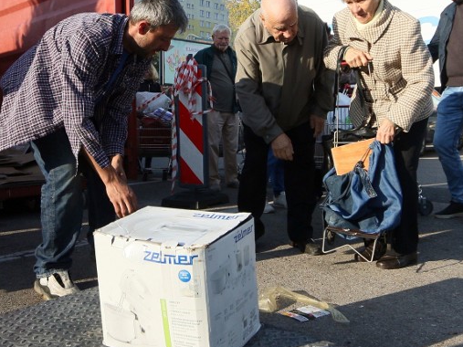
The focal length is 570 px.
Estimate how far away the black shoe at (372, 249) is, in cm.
360.9
